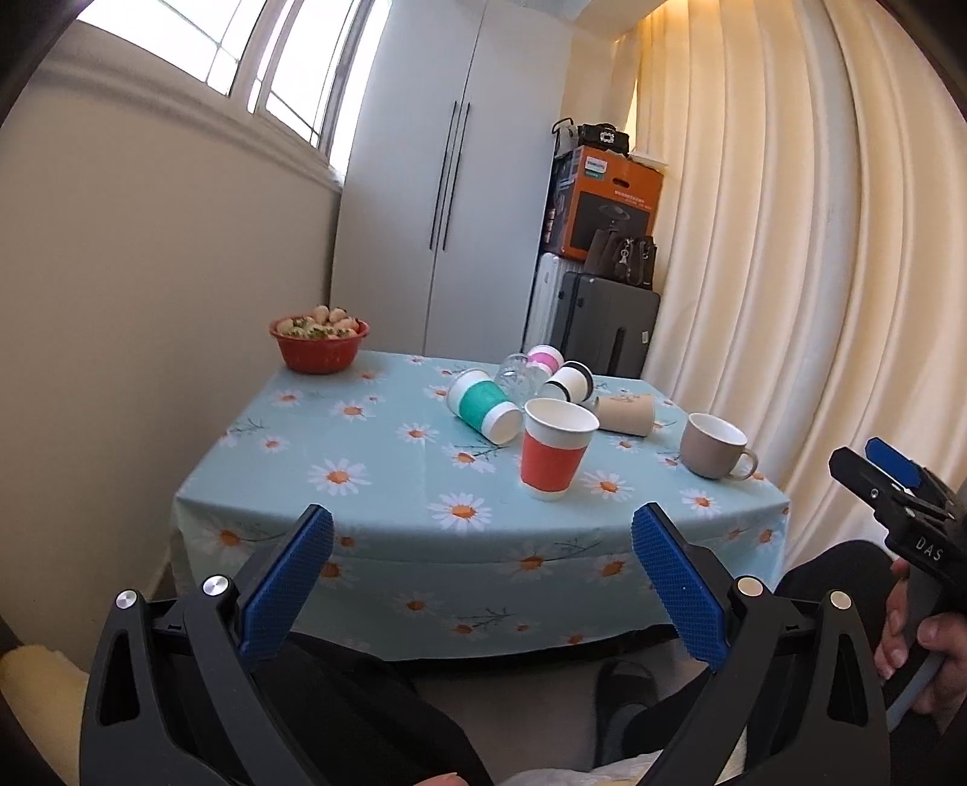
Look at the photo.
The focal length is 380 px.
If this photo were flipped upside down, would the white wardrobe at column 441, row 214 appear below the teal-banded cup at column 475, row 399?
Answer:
Yes
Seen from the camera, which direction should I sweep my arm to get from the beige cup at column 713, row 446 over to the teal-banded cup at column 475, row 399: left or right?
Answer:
Left
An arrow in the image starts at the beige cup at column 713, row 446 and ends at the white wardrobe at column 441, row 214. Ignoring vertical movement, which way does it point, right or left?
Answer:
Left
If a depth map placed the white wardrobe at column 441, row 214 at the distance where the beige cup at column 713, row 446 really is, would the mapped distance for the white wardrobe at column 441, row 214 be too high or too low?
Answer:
Too low
